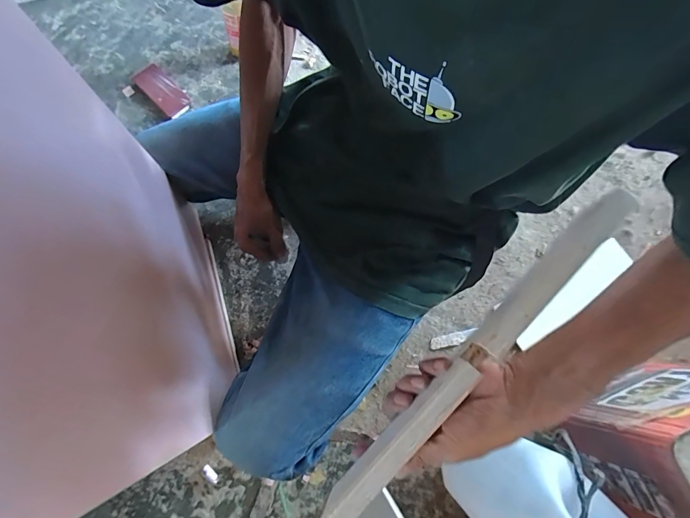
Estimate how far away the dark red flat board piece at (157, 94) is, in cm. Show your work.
Edges: (141, 70), (183, 113)
Physical span ~ 13.4 cm
Span in the image = sqrt((183 - 141)**2 + (113 - 70)**2) = 60 px
Focal length ~ 360 px
Depth = focal length * physical span / span in the image = 360 * 13.4 / 60 = 80.4 cm
